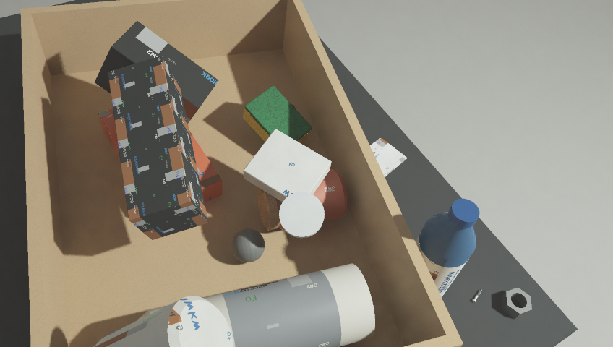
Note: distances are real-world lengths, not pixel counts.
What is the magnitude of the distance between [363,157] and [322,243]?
0.439ft

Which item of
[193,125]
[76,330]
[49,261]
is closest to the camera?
[49,261]

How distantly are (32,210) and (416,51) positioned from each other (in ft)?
6.46

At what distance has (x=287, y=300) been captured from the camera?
61.1 centimetres

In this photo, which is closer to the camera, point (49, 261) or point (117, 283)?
point (49, 261)

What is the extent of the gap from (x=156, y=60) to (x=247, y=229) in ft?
0.76

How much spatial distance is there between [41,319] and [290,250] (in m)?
0.31

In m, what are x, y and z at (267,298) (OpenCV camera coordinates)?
(-0.041, 0.134, 0.611)

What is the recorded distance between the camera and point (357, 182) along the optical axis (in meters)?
0.75

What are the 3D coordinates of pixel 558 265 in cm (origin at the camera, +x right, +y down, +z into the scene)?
(79.3, 29.0, 179.8)

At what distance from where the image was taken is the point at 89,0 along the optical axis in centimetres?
100.9

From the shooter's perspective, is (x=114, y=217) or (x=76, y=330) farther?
(x=114, y=217)

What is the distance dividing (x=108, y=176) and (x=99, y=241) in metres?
0.10

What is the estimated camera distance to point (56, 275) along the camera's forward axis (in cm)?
63.5

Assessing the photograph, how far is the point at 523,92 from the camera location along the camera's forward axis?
89.59 inches

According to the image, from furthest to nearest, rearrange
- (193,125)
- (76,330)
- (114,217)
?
(193,125)
(114,217)
(76,330)

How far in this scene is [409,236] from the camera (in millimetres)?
643

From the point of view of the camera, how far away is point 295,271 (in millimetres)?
731

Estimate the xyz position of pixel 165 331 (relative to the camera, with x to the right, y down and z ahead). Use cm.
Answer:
(-11.3, 12.7, 45.9)

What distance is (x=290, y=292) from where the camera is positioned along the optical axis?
619 mm

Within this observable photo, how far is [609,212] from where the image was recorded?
6.410 feet

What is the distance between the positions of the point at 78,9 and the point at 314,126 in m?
0.38
